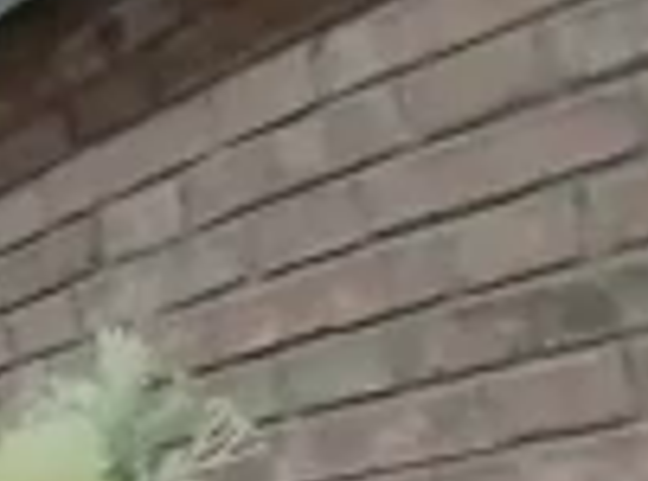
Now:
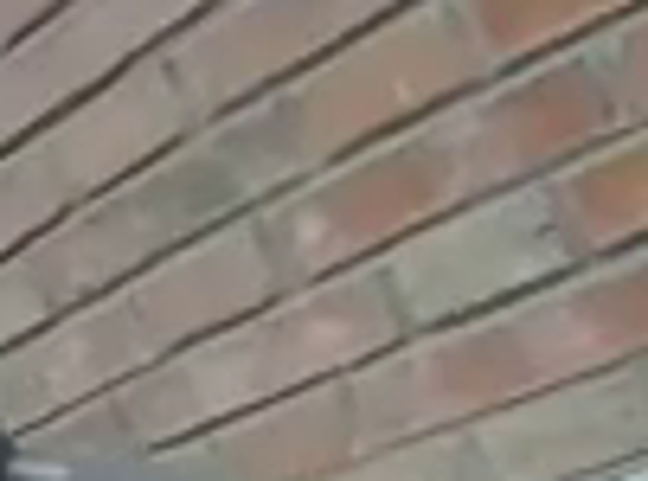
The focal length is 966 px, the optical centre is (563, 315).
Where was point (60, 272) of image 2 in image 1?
[417, 350]
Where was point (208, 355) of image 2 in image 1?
[546, 455]
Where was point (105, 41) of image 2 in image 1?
[524, 160]
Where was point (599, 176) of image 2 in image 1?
out of view
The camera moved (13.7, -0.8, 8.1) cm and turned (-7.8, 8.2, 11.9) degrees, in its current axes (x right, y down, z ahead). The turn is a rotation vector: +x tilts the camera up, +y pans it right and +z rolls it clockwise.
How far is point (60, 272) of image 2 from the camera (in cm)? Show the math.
Match in image 1: (417, 350)
Lens distortion: too large to triangulate
Estimated depth ≈ 64.1 cm
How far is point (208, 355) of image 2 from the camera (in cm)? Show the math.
Match in image 1: (546, 455)
Lens distortion: too large to triangulate
Estimated depth ≈ 63.6 cm
